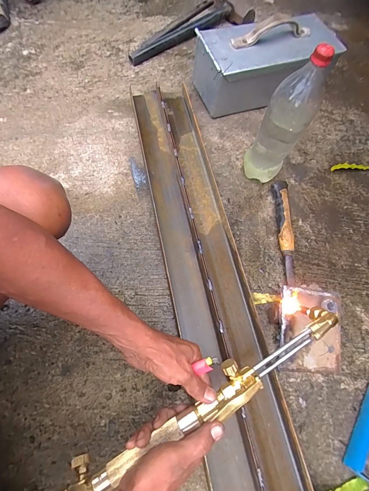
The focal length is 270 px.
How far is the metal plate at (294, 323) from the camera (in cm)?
51.7
